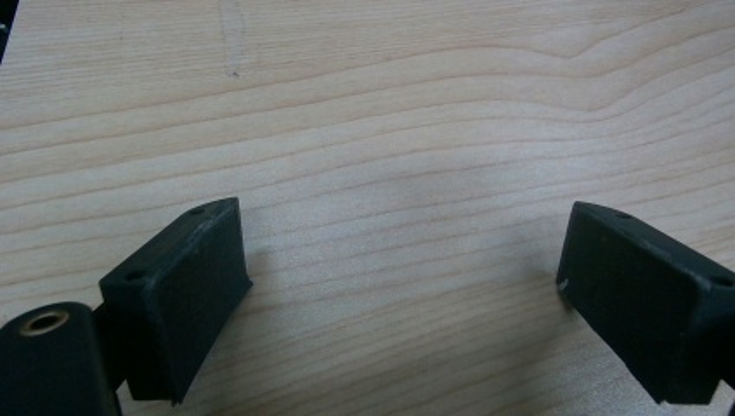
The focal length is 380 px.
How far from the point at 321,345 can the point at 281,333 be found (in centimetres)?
1.1

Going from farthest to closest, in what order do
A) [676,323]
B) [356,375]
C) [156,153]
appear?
[156,153]
[356,375]
[676,323]

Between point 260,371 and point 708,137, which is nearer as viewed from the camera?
point 260,371

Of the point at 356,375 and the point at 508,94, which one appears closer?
the point at 356,375

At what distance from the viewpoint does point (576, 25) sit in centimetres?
14.5

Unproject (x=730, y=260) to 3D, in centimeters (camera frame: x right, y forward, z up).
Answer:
(10.1, 10.4, -1.5)

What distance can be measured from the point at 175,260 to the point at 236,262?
2.2 cm

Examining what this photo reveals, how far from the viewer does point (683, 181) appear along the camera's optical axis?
0.378 feet

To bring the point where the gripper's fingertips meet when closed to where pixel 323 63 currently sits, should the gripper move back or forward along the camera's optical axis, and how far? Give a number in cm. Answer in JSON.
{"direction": "forward", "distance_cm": 2.2}

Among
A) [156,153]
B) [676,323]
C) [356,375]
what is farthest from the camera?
[156,153]

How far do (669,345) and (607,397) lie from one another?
35mm

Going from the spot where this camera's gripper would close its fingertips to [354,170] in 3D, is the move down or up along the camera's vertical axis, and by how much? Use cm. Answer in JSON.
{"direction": "up", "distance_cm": 1.9}

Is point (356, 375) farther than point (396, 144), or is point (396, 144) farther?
point (396, 144)

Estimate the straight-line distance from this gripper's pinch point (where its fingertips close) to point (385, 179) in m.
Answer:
0.017

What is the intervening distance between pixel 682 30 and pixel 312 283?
168 millimetres

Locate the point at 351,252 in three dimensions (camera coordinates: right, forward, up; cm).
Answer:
(-0.5, 10.4, -1.2)

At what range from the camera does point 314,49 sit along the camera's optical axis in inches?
5.44

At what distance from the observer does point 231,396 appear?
0.089m

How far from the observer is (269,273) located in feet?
0.335

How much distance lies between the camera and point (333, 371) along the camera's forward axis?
9.1 centimetres

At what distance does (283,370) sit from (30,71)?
139mm

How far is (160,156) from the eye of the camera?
11.8 cm

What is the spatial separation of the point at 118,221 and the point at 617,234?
4.95 inches

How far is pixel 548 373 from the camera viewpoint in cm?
9.1

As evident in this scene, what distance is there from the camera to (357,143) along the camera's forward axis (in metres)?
0.120

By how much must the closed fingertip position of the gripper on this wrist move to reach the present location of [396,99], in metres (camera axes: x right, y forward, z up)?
(0.000, 0.015, 0.044)

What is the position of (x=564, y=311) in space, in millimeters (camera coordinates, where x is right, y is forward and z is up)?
(51, 98, -27)
